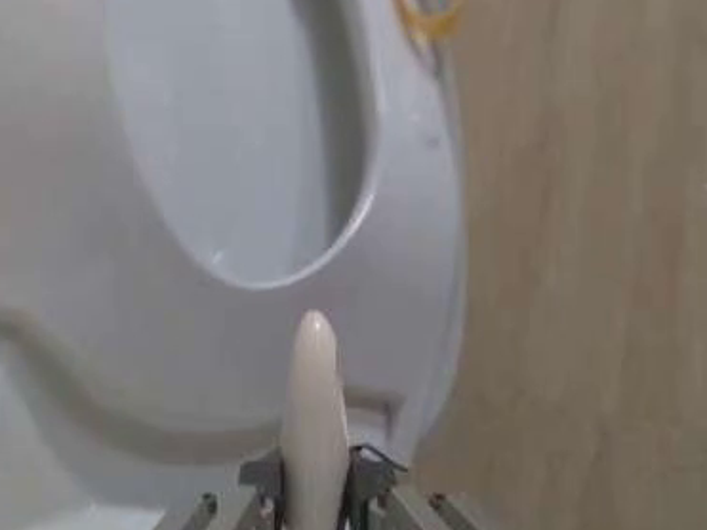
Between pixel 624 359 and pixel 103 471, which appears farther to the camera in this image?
pixel 624 359

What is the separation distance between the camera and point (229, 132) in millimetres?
432

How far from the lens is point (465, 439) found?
806 millimetres

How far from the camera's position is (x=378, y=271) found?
43.3 centimetres

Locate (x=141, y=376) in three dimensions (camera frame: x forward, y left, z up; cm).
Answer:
(32.9, 11.7, -4.6)

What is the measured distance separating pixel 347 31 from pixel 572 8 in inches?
18.25

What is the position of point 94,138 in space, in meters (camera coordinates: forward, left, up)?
(0.293, 0.128, 0.047)

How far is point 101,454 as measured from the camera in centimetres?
32.6

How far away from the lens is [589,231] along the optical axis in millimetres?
749

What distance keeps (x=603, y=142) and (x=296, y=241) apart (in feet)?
1.507

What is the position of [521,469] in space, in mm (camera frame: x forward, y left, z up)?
(749, -195, -182)

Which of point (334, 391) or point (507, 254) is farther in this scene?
point (507, 254)

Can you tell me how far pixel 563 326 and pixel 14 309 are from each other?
0.621 metres

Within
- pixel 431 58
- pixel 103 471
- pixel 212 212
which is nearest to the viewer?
pixel 103 471

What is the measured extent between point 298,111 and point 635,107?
0.451 m

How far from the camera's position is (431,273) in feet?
1.522

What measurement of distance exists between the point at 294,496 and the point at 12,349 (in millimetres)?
181

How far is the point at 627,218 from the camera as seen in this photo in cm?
72.2

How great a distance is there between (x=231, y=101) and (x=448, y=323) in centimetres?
20.8

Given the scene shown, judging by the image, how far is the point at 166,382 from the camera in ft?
1.113

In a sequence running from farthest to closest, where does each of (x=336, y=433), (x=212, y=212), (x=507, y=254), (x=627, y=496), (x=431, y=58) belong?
1. (x=507, y=254)
2. (x=627, y=496)
3. (x=431, y=58)
4. (x=212, y=212)
5. (x=336, y=433)

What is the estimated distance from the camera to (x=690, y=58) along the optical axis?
70.8 cm

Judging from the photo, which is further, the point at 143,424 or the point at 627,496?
the point at 627,496
